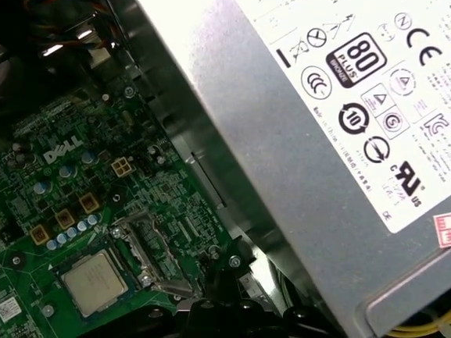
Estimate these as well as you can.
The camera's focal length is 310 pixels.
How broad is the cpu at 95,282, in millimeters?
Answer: 33 millimeters
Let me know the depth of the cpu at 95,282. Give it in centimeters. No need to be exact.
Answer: 19 centimeters
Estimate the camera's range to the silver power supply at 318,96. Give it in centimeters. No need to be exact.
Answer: 7 centimeters
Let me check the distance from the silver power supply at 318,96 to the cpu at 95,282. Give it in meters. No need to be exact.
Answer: 0.18 meters
